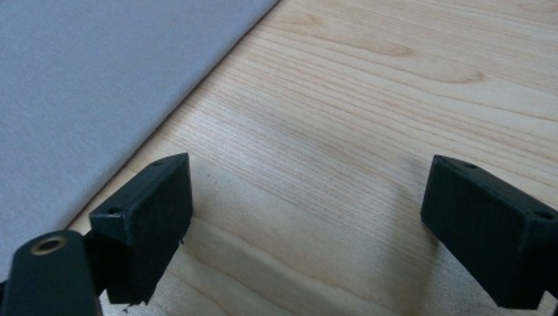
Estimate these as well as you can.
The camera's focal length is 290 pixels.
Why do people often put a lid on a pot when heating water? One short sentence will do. A lid traps heat and steam, so the water boils faster.
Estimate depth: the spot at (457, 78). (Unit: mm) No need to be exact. 129 millimeters
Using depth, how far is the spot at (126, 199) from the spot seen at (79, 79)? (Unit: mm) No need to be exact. 99 millimeters
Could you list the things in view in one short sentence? I can see two black gripper fingers, a light wood-grain surface and a grey fabric-like area.
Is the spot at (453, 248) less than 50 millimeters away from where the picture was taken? No
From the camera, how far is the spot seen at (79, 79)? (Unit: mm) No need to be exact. 131 millimeters
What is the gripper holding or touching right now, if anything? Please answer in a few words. Nothing, it's empty
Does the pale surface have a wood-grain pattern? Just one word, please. Yes
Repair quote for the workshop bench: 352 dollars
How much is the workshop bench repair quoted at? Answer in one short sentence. The repair is quoted at 352 dollars.
